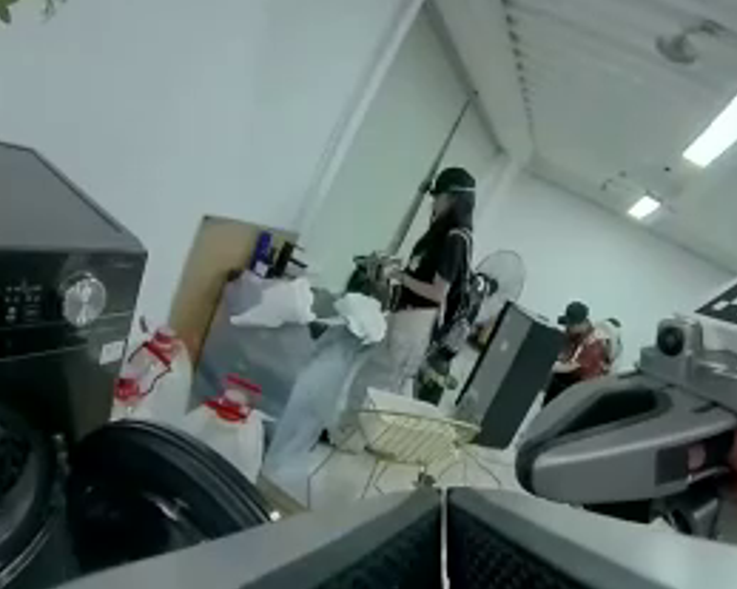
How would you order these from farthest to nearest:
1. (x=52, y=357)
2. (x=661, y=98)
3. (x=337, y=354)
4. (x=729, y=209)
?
(x=729, y=209)
(x=661, y=98)
(x=337, y=354)
(x=52, y=357)

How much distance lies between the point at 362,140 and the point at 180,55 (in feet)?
4.854

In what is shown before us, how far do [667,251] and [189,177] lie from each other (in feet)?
17.465

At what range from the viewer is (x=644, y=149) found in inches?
130.78

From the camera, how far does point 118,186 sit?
4.057 feet

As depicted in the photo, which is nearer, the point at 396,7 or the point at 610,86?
the point at 396,7

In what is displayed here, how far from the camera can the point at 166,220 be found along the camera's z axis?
145.9cm

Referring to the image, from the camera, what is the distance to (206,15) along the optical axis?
117.0 centimetres

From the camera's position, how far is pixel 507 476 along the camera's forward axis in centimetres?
272.1

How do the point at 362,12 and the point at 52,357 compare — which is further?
the point at 362,12

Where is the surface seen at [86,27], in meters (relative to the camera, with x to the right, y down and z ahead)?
(-0.731, -0.658, 0.910)

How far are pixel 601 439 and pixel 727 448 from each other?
0.069 metres

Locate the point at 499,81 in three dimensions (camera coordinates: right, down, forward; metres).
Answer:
(1.105, -1.895, 3.416)

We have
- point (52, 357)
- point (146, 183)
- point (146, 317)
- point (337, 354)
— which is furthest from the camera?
point (337, 354)

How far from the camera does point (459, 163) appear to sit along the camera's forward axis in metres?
4.106

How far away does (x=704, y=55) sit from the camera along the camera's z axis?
1.709 metres

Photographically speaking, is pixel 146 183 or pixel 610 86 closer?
pixel 146 183

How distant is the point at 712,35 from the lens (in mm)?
1528

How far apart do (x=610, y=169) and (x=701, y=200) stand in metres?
1.121

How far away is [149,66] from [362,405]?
4.522ft

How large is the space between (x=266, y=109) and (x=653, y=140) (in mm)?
3233

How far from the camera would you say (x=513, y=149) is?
16.668ft

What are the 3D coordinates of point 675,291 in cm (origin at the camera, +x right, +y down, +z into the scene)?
(377.4, -2.6, 447.6)
